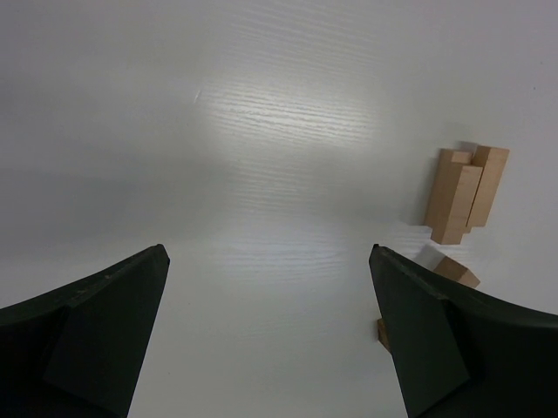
[request] Please report the distance between the lens and the spot at pixel (x=425, y=178). No need to be exact.
[reply] That's 316 millimeters.
[request] How far is the spot at pixel (x=141, y=318) from where the picture was taken? No need to be exact.
[reply] Maybe 121 millimeters.
[request] quick check: the spot at pixel (x=91, y=335) or the spot at pixel (x=84, y=232) closer to cam?
[reply] The closer one is the spot at pixel (x=91, y=335).
[request] depth check: the spot at pixel (x=78, y=47) vs the spot at pixel (x=84, y=329), which is farther
[reply] The more distant is the spot at pixel (x=78, y=47).
[request] the camera and the spot at pixel (x=265, y=70) more than 600 millimeters apart? Reply YES or NO.
[reply] NO
